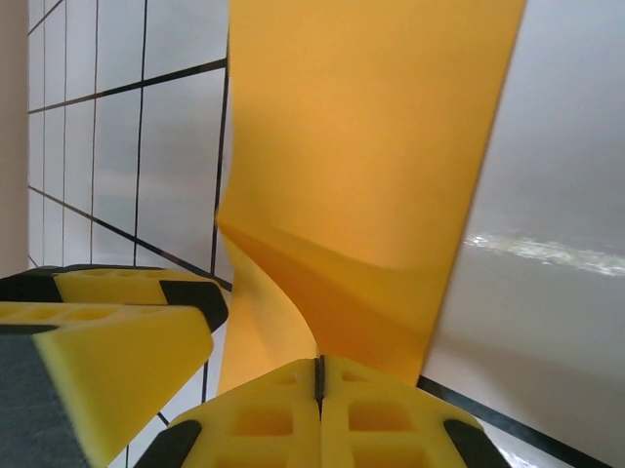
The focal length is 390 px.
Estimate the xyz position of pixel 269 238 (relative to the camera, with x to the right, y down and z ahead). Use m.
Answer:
(-0.017, 0.000, 0.153)

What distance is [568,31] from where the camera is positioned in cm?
8.0

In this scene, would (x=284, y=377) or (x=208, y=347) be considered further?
(x=208, y=347)

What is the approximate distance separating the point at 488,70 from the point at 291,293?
94mm

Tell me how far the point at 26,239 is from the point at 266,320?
0.570 m

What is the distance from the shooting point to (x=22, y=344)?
0.082 meters

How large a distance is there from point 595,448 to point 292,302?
9.4 centimetres

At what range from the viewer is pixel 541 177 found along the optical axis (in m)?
0.085

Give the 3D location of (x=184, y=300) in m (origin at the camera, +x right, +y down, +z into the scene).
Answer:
(-0.048, 0.023, 0.144)

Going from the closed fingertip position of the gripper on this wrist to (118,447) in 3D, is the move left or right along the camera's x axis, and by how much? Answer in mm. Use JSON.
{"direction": "left", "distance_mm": 47}

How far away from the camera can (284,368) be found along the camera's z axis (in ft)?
0.273

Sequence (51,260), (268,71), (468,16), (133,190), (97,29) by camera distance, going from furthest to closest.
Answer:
(51,260) > (97,29) > (133,190) > (268,71) > (468,16)

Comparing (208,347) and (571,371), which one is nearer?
(571,371)

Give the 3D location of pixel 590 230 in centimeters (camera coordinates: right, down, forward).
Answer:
(5.7, -0.2, 7.9)

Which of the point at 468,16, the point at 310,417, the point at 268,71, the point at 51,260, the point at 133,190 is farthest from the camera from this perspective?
the point at 51,260

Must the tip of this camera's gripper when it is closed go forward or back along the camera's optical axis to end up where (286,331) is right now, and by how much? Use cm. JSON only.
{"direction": "forward", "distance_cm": 5.3}

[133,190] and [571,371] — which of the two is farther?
[133,190]

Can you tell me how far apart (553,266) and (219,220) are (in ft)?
0.446

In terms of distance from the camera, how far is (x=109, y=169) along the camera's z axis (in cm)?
28.9

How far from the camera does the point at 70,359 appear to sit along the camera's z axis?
8.3 centimetres

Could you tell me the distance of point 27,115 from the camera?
529mm

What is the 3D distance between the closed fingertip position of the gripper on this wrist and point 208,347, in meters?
0.038

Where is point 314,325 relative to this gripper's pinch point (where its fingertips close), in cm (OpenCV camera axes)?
(-0.1, -0.4, 4.2)

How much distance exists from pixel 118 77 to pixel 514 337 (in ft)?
0.963

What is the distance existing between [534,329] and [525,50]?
0.063 meters

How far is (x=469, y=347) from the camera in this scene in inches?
3.83

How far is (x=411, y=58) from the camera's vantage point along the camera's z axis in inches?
4.19
